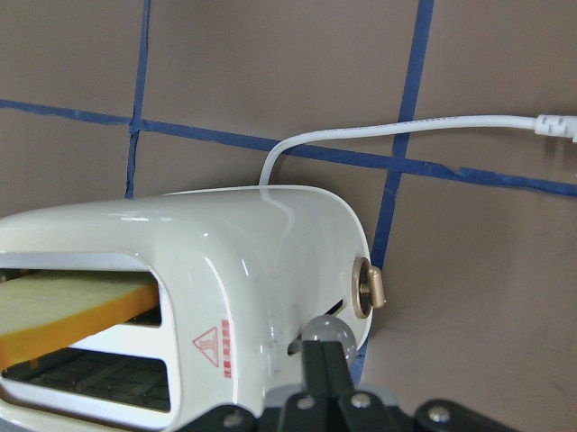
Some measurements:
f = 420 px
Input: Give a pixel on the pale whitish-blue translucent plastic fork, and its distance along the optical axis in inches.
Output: No pale whitish-blue translucent plastic fork in view.
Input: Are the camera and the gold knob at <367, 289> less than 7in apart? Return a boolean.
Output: False
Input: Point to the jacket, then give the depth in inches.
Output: Not in frame.
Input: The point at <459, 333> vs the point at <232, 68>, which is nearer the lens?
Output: point at <459, 333>
